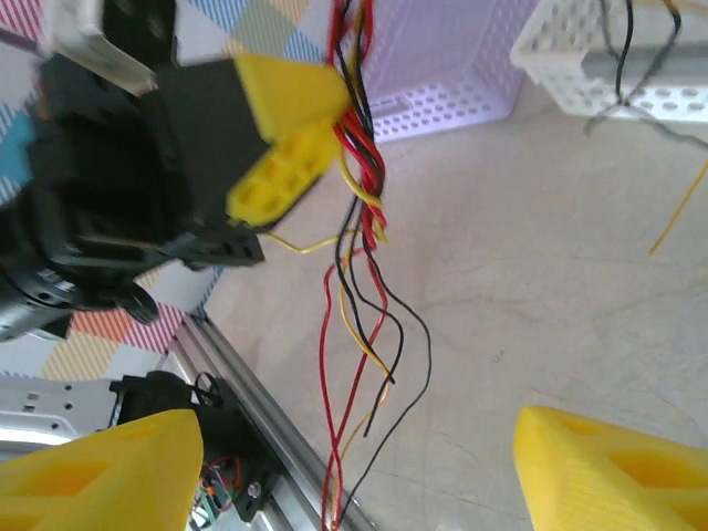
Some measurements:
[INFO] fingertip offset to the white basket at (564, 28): Right: 166 mm; up: 91 mm; forward: 317 mm
